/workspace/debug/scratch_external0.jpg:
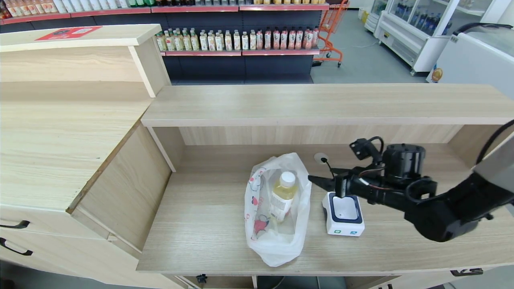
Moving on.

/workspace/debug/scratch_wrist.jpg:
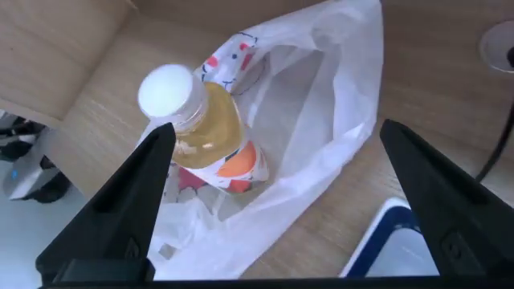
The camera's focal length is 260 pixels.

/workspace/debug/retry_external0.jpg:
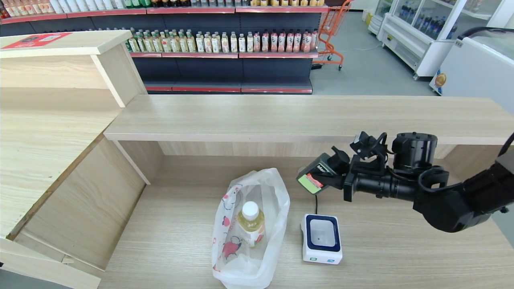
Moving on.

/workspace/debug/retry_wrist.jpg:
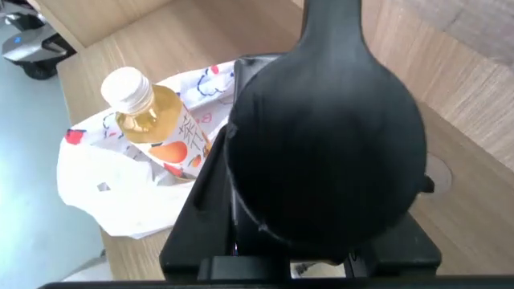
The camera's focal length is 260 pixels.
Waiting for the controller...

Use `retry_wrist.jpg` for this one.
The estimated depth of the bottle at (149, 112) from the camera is 245 millimeters.
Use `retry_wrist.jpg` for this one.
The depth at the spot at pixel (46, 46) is 1365 millimeters.
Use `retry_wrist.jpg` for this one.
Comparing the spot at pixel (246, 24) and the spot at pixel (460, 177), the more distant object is the spot at pixel (246, 24).
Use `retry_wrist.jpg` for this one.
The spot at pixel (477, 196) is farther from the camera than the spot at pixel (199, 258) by 220 millimeters.
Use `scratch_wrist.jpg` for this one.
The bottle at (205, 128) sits 186 millimeters from the camera.
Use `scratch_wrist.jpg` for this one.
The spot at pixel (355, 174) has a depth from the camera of 261 millimeters.
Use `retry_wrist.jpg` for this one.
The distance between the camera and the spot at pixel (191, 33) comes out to 519 millimeters.
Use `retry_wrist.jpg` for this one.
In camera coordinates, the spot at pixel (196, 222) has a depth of 78 millimeters.
